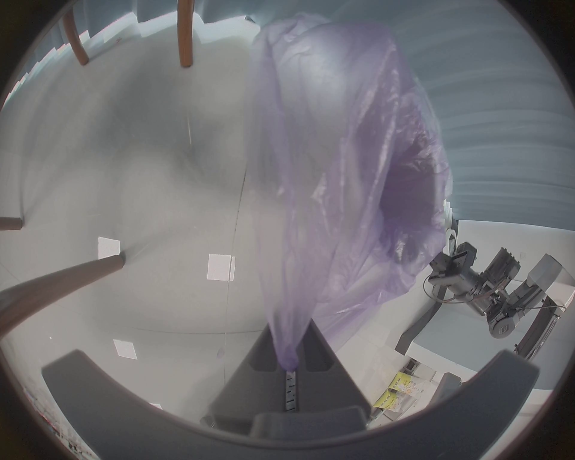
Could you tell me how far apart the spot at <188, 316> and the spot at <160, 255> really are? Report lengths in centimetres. 13.4 centimetres
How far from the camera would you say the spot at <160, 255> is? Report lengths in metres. 0.225 metres
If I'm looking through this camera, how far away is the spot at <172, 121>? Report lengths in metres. 0.215 metres
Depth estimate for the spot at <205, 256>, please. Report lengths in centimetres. 26.7 centimetres
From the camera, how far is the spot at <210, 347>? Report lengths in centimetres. 27.2 centimetres
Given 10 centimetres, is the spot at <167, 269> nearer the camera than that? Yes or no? No
